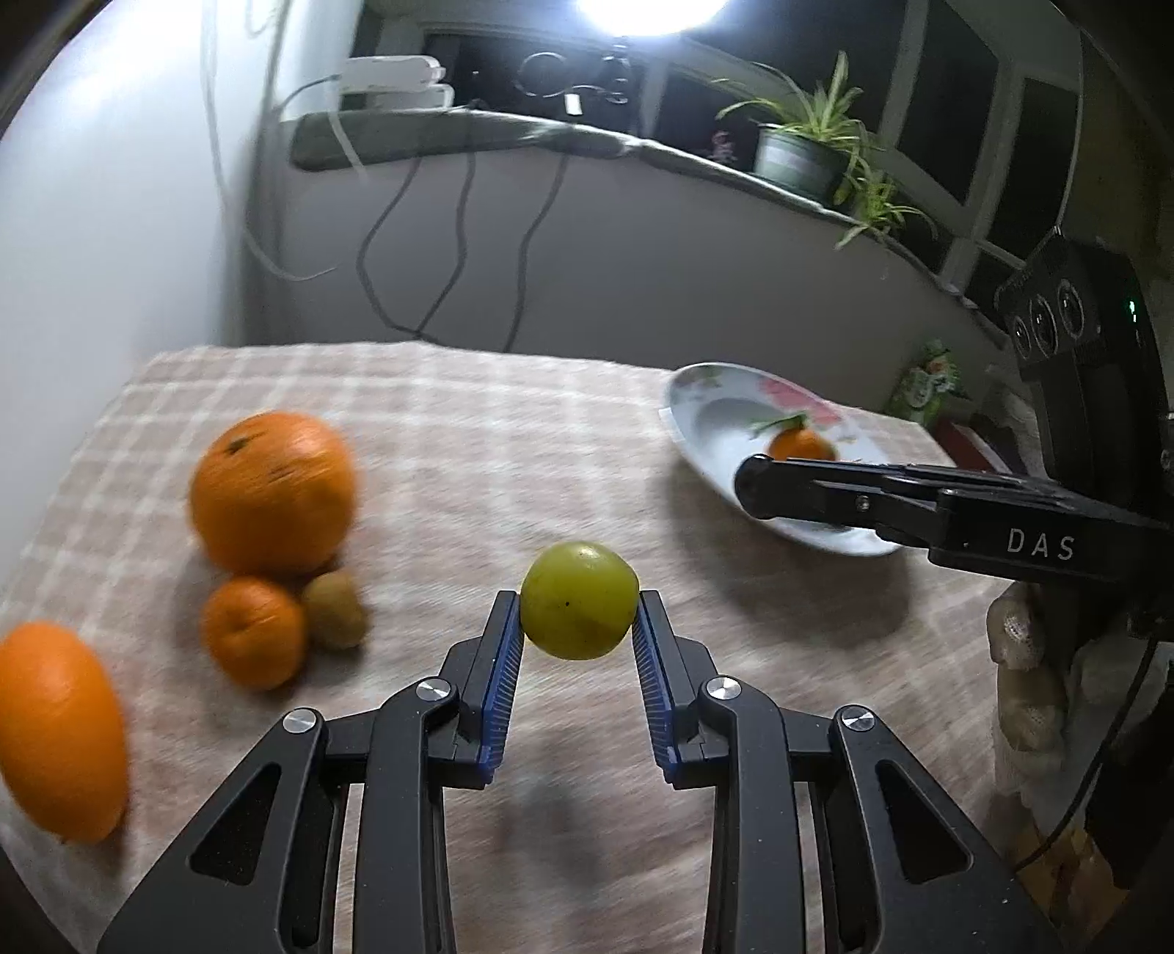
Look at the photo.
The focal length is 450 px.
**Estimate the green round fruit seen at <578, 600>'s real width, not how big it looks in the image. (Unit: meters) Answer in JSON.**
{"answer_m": 0.029}

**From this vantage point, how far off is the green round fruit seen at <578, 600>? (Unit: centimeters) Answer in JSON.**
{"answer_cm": 10.5}

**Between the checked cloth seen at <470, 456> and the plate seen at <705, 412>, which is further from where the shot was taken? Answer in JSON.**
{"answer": "plate"}

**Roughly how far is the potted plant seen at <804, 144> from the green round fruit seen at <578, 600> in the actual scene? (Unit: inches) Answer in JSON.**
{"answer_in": 29.4}

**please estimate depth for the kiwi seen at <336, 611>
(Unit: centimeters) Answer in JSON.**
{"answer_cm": 13.1}

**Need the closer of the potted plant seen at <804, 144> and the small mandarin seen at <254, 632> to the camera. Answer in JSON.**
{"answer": "small mandarin"}

